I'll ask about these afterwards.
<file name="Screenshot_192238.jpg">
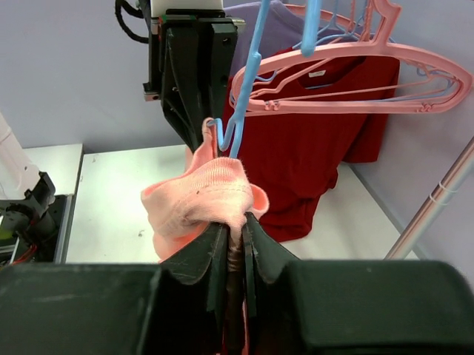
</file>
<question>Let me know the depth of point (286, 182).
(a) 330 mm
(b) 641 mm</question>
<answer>b</answer>
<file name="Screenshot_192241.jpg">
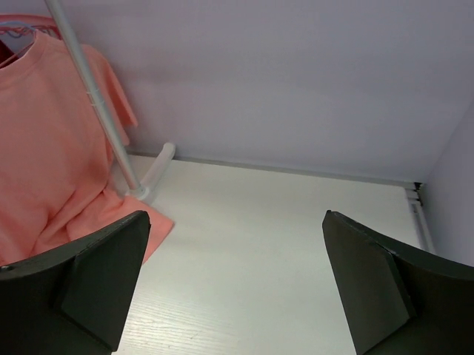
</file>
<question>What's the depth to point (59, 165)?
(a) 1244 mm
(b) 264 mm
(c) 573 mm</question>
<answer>c</answer>
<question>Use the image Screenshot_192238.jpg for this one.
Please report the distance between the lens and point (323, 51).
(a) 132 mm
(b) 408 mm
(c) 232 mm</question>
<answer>b</answer>
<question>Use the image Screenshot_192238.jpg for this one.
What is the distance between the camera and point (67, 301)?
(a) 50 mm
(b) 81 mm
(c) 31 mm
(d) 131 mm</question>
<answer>c</answer>
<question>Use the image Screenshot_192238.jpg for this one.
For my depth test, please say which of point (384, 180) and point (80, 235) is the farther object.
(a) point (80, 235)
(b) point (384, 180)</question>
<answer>b</answer>
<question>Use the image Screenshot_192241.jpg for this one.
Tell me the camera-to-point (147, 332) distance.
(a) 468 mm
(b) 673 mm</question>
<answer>a</answer>
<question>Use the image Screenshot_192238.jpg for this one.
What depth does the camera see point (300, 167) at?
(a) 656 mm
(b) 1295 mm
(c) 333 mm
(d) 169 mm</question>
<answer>a</answer>
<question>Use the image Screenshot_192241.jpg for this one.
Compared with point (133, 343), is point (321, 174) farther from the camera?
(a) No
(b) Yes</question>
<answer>b</answer>
